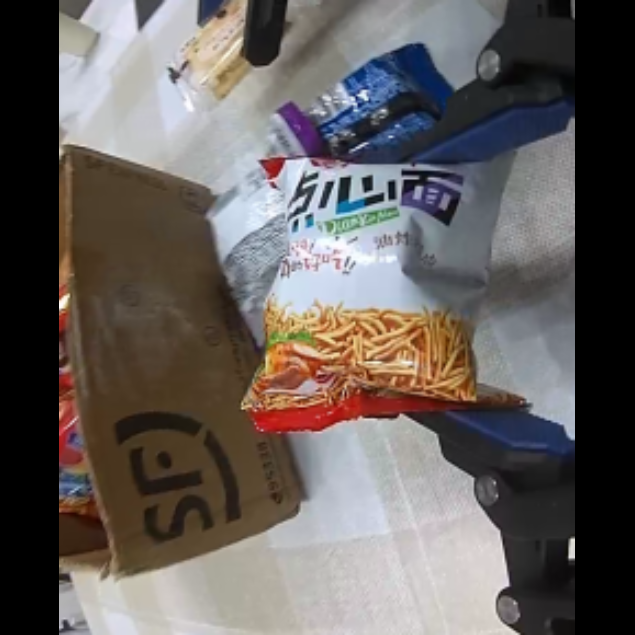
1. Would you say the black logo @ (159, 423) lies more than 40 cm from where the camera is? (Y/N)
N
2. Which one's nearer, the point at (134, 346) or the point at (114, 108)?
point at (134, 346)
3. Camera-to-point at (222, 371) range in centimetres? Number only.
22.9
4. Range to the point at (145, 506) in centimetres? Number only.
16.2
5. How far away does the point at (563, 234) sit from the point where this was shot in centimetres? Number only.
16.4
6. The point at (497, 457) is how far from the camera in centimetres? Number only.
7.8
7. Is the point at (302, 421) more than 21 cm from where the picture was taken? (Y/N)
N
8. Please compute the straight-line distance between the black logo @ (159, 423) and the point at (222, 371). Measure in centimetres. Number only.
5.2
